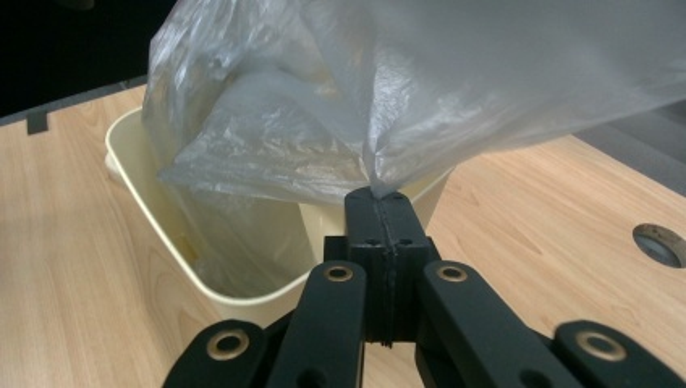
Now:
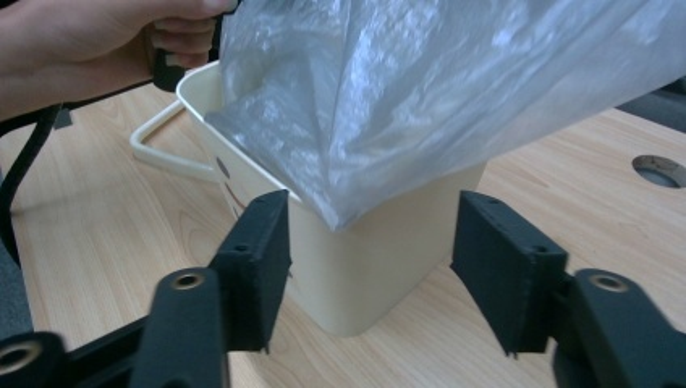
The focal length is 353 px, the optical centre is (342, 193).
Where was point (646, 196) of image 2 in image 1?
[643, 275]
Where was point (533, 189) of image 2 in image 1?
[525, 256]
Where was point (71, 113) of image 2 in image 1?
[49, 117]
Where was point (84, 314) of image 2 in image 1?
[32, 368]
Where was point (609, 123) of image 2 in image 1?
[613, 181]
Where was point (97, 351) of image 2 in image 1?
on the gripper
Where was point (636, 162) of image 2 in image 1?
[638, 230]
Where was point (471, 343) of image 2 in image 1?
out of view
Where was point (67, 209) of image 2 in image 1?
[30, 234]
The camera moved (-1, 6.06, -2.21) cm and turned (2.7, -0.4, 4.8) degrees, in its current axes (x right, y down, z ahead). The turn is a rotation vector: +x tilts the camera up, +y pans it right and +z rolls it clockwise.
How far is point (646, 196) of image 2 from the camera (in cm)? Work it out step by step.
Same point in image 1: (643, 275)
Lens distortion: small
Corrected for the turn = (643, 275) rotated by (-2.7, 0.4, -4.8) degrees = (657, 267)
Parallax in y = 267 - 196 = 71 px
Pixels from centre = 267 - 193 = 74 px
Depth = (focal length * move down - pixels from centre * move ahead) / parallax = (353 * 6.06 - 74 * (-2.21)) / 71 = (2139.18 - (-163.54)) / 71 = 2302.72 / 71 = 32.4 cm
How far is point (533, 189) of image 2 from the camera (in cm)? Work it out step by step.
Same point in image 1: (525, 256)
Lens distortion: small
Corrected for the turn = (525, 256) rotated by (-2.7, 0.4, -4.8) degrees = (535, 258)
Parallax in y = 258 - 189 = 69 px
Pixels from centre = 258 - 193 = 65 px
Depth = (focal length * move down - pixels from centre * move ahead) / parallax = (353 * 6.06 - 65 * (-2.21)) / 69 = (2139.18 - (-143.65)) / 69 = 2282.83 / 69 = 33.1 cm
